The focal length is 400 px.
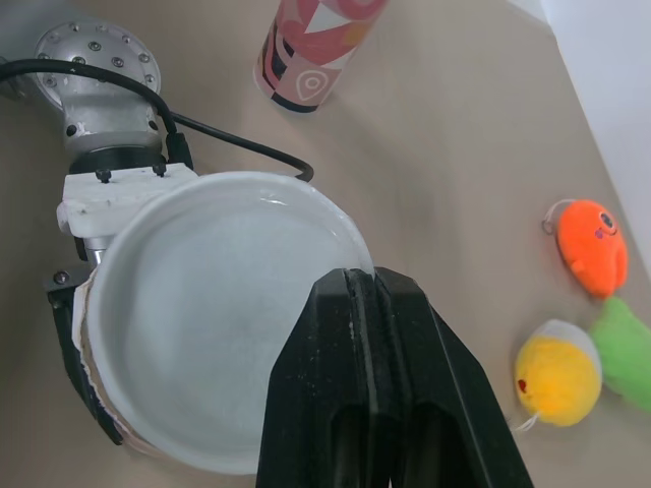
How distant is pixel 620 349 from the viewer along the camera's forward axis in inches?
13.74

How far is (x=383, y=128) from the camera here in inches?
14.63

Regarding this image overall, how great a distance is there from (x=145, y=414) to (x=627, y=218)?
1.993ft

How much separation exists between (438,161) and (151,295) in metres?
0.34

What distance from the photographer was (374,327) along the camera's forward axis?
6.9 cm

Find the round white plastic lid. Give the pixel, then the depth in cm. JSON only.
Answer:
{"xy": [215, 306], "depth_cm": 10.1}

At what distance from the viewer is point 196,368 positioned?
9.6cm

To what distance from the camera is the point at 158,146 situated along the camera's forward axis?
214 mm

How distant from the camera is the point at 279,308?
0.344 feet

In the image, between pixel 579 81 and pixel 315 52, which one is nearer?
pixel 315 52

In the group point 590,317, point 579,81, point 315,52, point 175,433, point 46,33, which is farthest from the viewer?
point 579,81

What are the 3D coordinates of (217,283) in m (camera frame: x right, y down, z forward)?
(-0.028, 0.010, 0.102)

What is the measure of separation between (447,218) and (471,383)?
1.035 feet

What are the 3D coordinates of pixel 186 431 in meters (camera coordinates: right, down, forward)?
(-0.032, 0.042, 0.089)

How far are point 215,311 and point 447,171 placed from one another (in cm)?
33.2

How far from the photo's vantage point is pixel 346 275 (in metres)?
0.09

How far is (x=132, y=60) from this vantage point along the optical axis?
8.30 inches
